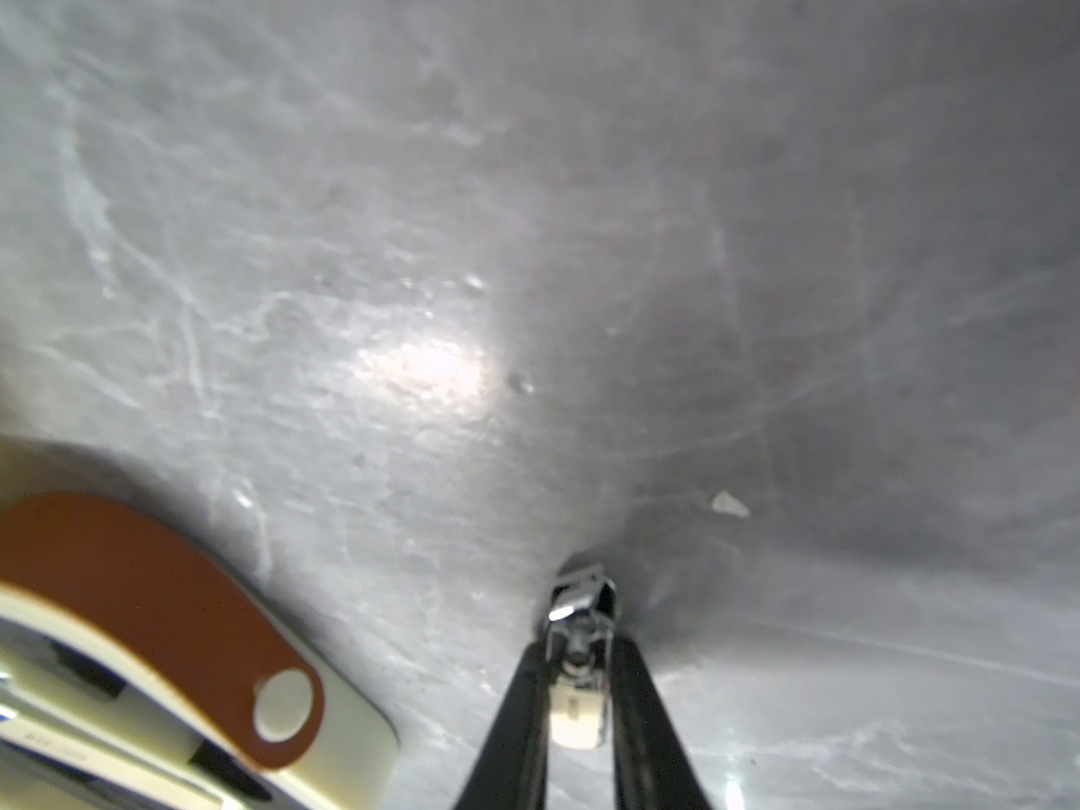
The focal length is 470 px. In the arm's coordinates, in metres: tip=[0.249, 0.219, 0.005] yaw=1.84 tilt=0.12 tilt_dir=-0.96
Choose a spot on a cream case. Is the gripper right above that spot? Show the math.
Cream case: pixel (356, 740)
Going straight down, the gripper lands at: (558, 673)
Gap right in the image ≈ -0.046 m
Gap up in the image ≈ -0.024 m
Image right, in the arm's axes = (cos(yaw), sin(yaw)) = (cos(1.84), sin(1.84)) = (-0.266, 0.964)
Image up, in the arm's axes = (-sin(yaw), cos(yaw)) = (-0.964, -0.266)
Move = gap right × image right + gap up × image up = -0.046 × (-0.266, 0.964) + (-0.024) × (-0.964, -0.266) = (0.035, -0.038) m
Goal = tip + move = (0.249, 0.219) + (0.035, -0.038) = (0.284, 0.181) m
Length of the move = √(0.035² + (-0.038)²) = 0.052 m
Lined up (within 0.02 m)? 0.052 ≥ 0.02, so no
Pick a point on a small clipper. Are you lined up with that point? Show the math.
Small clipper: pixel (575, 603)
Going straight down, the gripper lands at: (558, 673)
Gap right in the image ≈ 0.003 m
Gap up in the image ≈ 0.022 m
Image right, in the arm's axes = (cos(yaw), sin(yaw)) = (cos(1.84), sin(1.84)) = (-0.266, 0.964)
Image up, in the arm's axes = (-sin(yaw), cos(yaw)) = (-0.964, -0.266)
Move = gap right × image right + gap up × image up = 0.003 × (-0.266, 0.964) + 0.022 × (-0.964, -0.266) = (-0.022, -0.003) m
Goal = tip + move = (0.249, 0.219) + (-0.022, -0.003) = (0.227, 0.216) m
Length of the move = √((-0.022)² + (-0.003)²) = 0.022 m
Lined up (within 0.02 m)? 0.022 ≥ 0.02, so no
